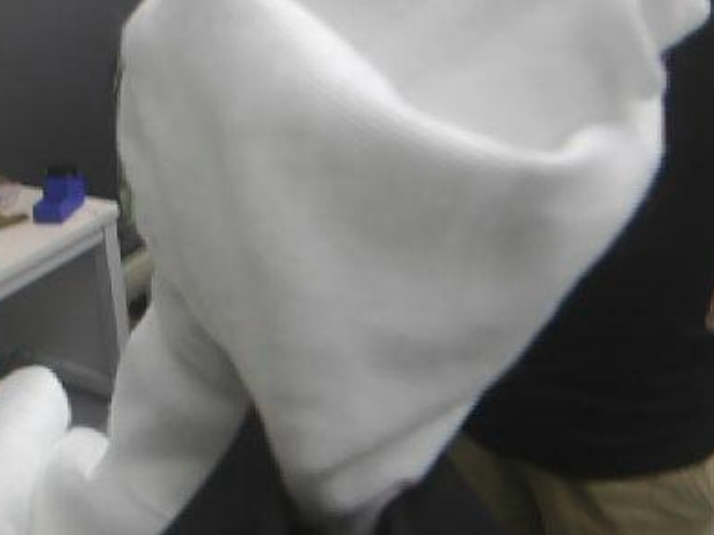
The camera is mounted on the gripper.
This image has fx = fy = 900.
Of the spot at column 663, row 304 and the spot at column 399, row 271, the camera is closer to the spot at column 399, row 271.
In this photo, of the spot at column 605, row 468 and the spot at column 453, row 293, the one closer to the camera is the spot at column 453, row 293.
Along the camera's viewing axis, the spot at column 92, row 24 is 291.8cm out.
The spot at column 663, row 304 and the spot at column 399, row 271 are 87.8cm apart.
In this photo, of the spot at column 88, row 112 and the spot at column 325, row 424, the more distant one is the spot at column 88, row 112.
The real-world distance between the spot at column 88, row 112 and the spot at column 325, row 424 is approximately 306.8cm.
The segment joining the spot at column 92, row 24 and the spot at column 453, row 293 has a length of 307.0cm.
